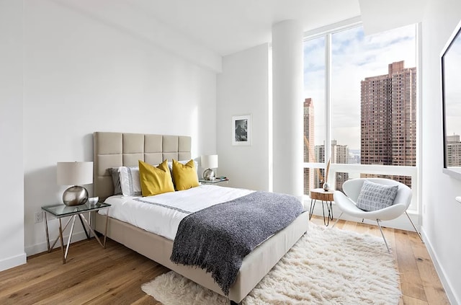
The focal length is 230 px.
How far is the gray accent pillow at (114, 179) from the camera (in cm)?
301.2
